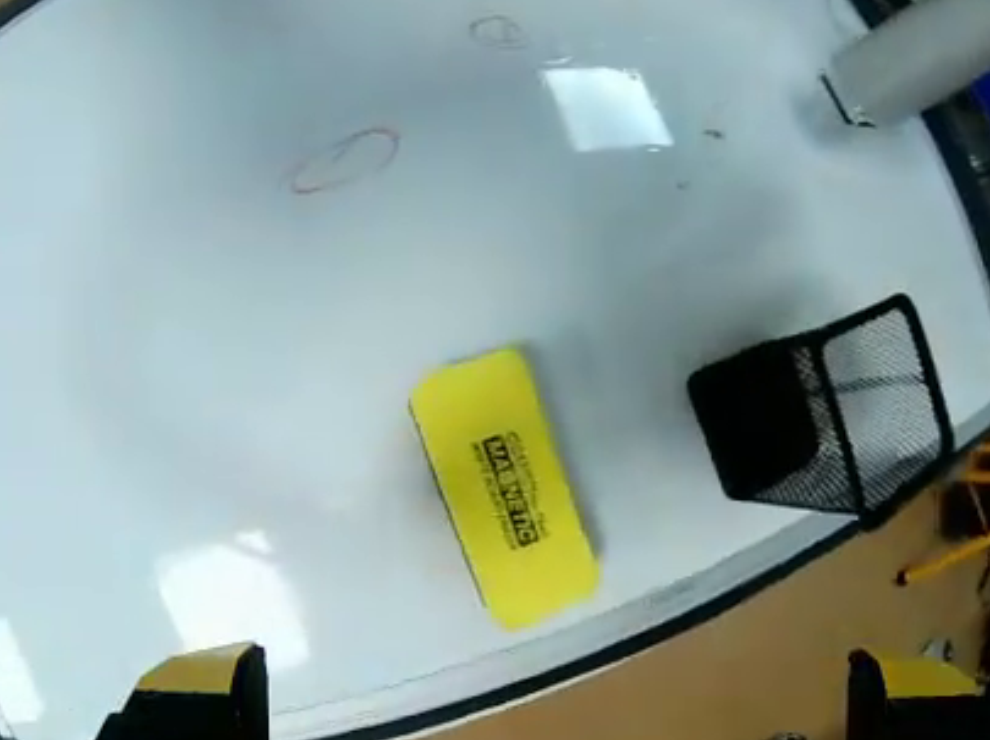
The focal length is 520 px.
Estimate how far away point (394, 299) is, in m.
0.22
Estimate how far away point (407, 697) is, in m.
0.21
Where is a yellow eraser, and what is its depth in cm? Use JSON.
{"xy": [477, 409], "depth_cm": 20.3}
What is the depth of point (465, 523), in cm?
19.9
